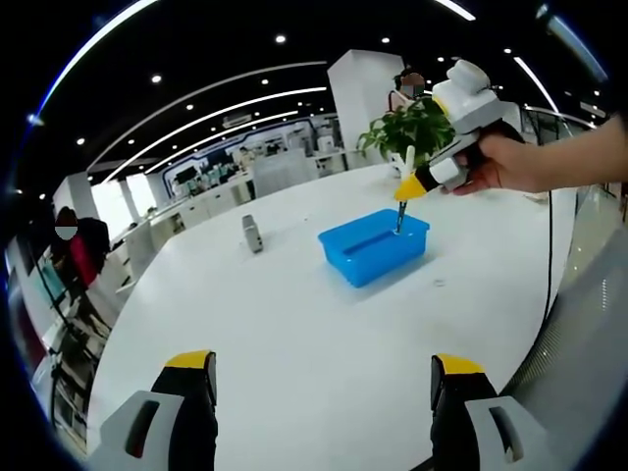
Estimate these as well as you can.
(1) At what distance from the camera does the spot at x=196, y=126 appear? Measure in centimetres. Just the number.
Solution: 368.2
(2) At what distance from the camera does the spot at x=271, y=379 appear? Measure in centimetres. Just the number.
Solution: 20.7
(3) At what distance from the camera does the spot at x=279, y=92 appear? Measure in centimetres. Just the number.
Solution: 353.9
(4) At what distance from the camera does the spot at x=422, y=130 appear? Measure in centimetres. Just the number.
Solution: 53.2
